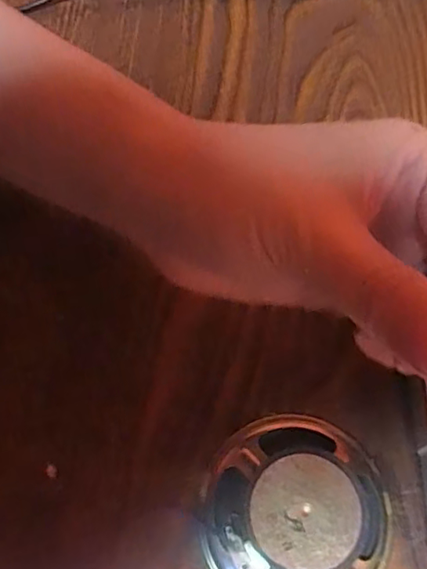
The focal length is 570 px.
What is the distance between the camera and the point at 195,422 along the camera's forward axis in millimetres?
234

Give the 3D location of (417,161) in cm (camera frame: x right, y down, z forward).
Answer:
(5.2, -3.1, 14.5)

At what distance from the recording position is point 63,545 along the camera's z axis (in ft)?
0.72

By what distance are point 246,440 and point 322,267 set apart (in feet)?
0.39

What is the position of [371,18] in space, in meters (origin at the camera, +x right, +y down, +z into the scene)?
(0.087, -0.146, 0.314)

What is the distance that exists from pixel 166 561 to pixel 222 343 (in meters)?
0.09

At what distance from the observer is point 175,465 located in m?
0.23

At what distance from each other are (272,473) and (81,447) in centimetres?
8.0

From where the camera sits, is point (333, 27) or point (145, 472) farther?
point (333, 27)

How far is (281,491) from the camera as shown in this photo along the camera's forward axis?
0.20m

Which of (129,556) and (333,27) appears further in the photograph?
(333,27)

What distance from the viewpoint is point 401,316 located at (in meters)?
0.12

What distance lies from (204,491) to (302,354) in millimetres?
68

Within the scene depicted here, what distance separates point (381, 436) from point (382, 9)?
23.3 centimetres

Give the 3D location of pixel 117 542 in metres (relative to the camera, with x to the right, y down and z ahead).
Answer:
(-0.037, 0.099, 0.218)

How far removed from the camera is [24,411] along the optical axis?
0.795 ft

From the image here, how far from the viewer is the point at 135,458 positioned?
0.754 ft

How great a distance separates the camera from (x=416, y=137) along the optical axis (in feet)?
0.48

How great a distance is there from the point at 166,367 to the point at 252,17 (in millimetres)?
200

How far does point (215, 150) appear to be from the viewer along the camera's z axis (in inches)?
6.22
